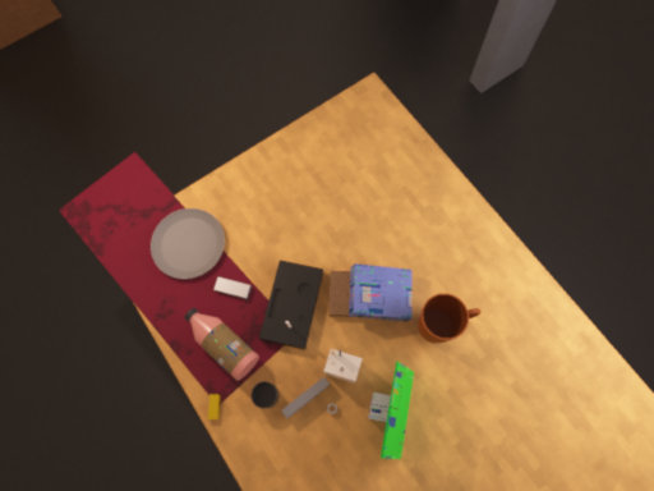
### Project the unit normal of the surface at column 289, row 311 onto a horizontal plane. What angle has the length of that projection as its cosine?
90°

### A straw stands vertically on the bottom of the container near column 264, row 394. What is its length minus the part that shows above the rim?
3.9 cm

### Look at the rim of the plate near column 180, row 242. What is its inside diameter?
16.3 cm

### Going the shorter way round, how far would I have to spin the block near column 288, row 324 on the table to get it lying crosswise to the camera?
77°

